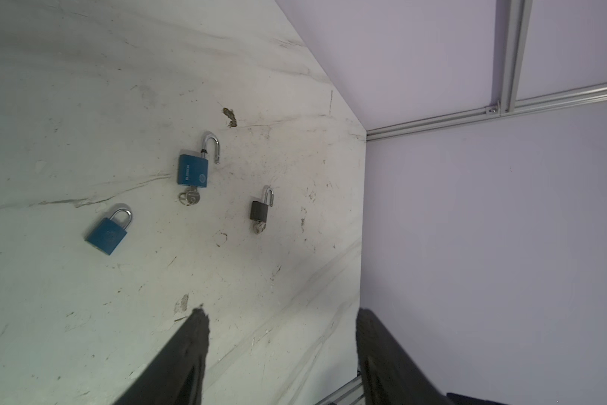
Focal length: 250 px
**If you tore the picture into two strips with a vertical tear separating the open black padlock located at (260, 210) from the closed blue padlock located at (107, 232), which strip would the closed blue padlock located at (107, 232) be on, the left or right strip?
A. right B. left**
B

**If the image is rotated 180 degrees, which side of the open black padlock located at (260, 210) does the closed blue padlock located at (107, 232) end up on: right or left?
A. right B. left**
A

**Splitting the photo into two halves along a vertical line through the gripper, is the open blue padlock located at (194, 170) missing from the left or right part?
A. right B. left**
A

